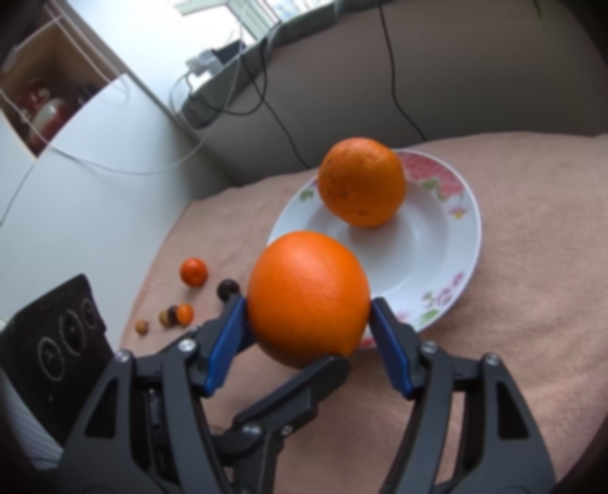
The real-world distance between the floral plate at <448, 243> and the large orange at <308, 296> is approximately 10.9 cm.
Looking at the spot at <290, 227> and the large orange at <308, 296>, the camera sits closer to the large orange at <308, 296>.
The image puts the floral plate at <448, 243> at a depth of 13.8 cm.
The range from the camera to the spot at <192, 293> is 30.6 cm.
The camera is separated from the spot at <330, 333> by 8.8 cm.
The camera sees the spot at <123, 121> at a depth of 36.0 cm.
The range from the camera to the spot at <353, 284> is 9.9 cm.
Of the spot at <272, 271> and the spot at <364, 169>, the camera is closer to the spot at <272, 271>.
